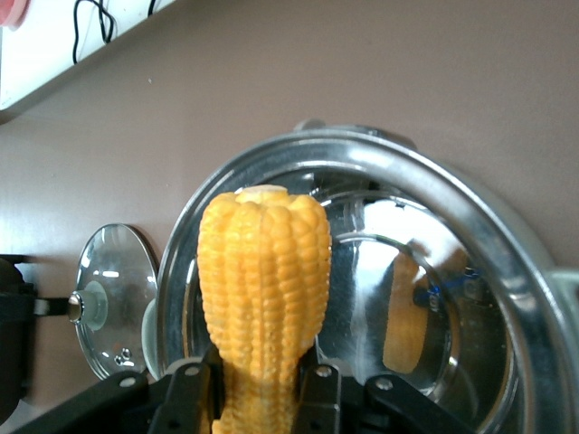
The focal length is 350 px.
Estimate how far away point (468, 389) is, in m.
0.238
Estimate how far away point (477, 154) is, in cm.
25.9
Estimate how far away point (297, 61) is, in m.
0.359
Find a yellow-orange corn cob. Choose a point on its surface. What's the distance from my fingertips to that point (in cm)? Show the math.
Where the fingertips would meet: pixel (268, 345), depth ≈ 16.4 cm
Yellow-orange corn cob: pixel (264, 237), depth ≈ 11.1 cm
Forward = object depth - fingertip depth = 11.1 - 16.4 = -5.3 cm
Right of the fingertips ≈ 0.2 cm
Down from the fingertips ≈ -5.4 cm
Distance = sqrt(forward^2 + right^2 + down^2) = sqrt((-5.3)^2 + 0.2^2 + (-5.4)^2) = 7.6 cm
